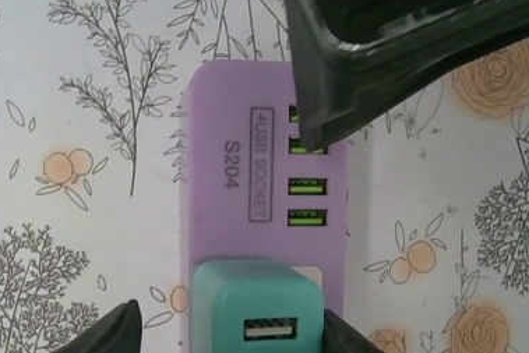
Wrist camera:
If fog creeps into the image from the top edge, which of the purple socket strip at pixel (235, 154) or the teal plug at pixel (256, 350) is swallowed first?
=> The purple socket strip
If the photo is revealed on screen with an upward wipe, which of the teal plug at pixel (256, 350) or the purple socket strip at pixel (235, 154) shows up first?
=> The teal plug
